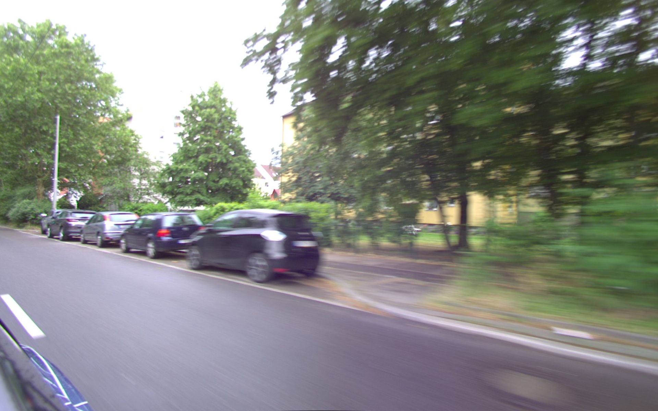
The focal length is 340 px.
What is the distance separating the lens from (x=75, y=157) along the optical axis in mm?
32827

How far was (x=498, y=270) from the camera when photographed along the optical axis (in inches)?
387

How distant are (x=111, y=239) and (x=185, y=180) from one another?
667 inches

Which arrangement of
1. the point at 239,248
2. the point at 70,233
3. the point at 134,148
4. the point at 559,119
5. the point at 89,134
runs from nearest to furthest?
1. the point at 239,248
2. the point at 559,119
3. the point at 70,233
4. the point at 89,134
5. the point at 134,148

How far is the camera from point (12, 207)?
3023 centimetres

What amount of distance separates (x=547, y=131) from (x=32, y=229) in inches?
1328

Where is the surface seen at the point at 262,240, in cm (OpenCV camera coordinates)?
(-124, 71, 696)

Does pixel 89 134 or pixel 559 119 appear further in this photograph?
pixel 89 134

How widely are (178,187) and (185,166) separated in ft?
7.52

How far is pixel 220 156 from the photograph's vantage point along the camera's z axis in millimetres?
30782

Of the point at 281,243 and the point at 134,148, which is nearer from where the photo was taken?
the point at 281,243

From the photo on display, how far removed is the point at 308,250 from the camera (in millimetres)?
7206

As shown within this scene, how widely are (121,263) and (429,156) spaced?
1043 centimetres

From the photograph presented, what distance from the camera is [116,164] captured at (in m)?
34.8

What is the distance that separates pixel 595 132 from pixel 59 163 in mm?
36967

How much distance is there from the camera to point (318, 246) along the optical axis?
293 inches

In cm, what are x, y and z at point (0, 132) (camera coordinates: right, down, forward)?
(-2777, -601, 2937)

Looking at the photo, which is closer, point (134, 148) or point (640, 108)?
point (640, 108)

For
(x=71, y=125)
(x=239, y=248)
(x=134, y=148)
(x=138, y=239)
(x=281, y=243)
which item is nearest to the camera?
(x=281, y=243)

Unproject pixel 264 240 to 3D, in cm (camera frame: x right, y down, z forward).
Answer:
(-120, 73, 695)

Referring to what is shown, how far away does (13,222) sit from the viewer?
93.7ft

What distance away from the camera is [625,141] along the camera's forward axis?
30.0ft

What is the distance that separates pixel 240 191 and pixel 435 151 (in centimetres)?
2334
